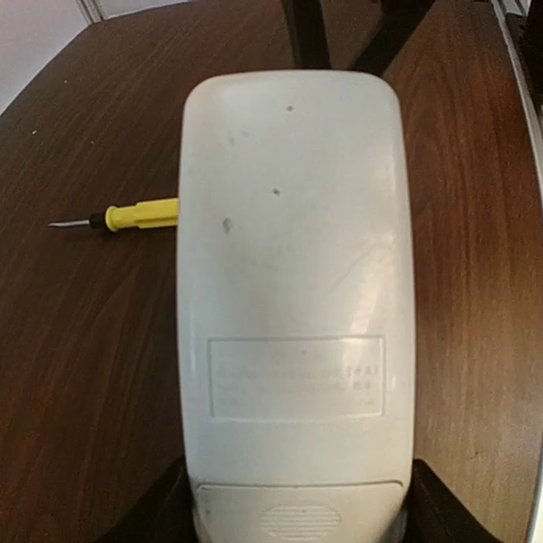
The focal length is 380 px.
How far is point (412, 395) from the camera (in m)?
0.079
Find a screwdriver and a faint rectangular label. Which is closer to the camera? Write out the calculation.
Screwdriver: at (156, 214), depth ≈ 24.9 cm
Faint rectangular label: at (265, 379), depth ≈ 7.7 cm
Compare the depths: 7.7 < 24.9
Answer: faint rectangular label
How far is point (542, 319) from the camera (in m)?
0.191
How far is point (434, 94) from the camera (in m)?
0.291
